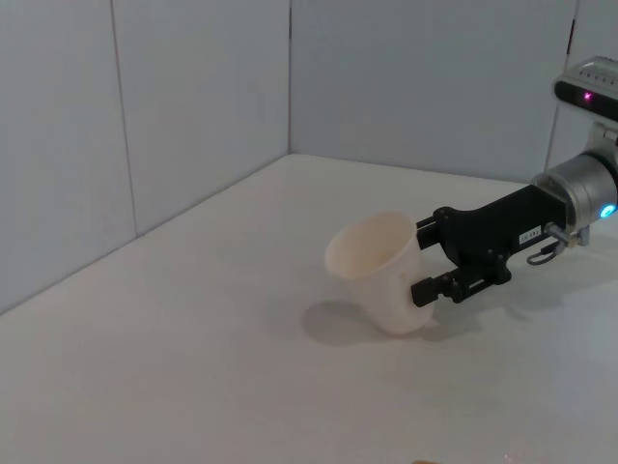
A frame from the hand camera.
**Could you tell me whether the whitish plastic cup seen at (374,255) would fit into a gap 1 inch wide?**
No.

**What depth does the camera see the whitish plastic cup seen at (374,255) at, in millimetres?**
475 millimetres.

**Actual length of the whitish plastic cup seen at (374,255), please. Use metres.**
0.094 metres.

